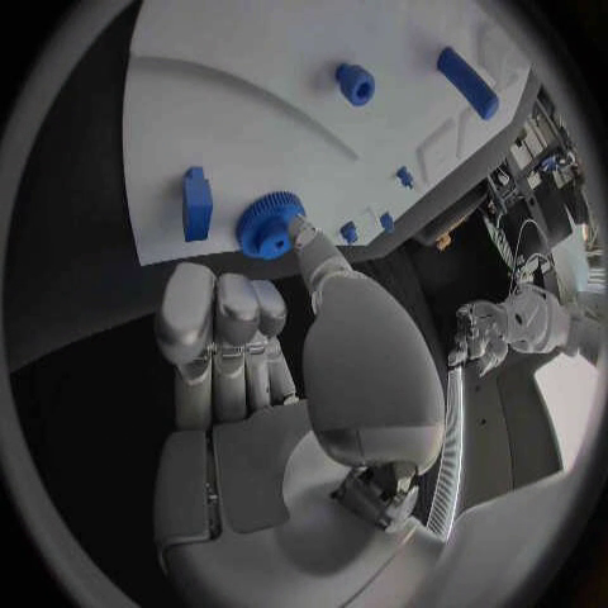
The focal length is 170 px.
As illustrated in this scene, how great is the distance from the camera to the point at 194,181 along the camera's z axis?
2.48 inches

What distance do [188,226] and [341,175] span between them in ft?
0.400

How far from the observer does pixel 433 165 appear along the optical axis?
0.146m

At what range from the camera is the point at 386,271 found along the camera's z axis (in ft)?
4.441

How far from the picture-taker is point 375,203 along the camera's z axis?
0.198 m

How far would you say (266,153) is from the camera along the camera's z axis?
0.272ft

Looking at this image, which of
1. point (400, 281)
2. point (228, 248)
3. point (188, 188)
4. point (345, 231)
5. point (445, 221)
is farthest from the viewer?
point (400, 281)

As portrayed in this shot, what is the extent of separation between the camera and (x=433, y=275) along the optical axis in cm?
207.9

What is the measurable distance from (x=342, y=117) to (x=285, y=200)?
6.0 cm

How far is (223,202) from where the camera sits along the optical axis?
98mm

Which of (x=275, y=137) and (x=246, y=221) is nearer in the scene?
(x=275, y=137)

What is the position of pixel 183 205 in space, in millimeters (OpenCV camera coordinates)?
(-59, -40, 69)

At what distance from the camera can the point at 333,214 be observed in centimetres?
18.1

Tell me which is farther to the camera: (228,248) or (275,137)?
(228,248)

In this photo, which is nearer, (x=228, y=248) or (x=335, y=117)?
(x=335, y=117)

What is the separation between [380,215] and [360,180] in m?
0.124

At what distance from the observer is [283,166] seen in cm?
9.7

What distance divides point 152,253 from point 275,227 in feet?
0.310

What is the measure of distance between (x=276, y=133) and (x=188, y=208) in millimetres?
56

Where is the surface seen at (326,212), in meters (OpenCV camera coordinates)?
(0.029, -0.078, 0.170)

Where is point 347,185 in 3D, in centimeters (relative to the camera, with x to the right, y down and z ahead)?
(4.6, -9.0, 14.3)

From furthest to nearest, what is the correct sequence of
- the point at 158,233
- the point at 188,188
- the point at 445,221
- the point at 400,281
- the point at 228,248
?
1. the point at 400,281
2. the point at 445,221
3. the point at 228,248
4. the point at 158,233
5. the point at 188,188

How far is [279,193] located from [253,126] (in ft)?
0.166
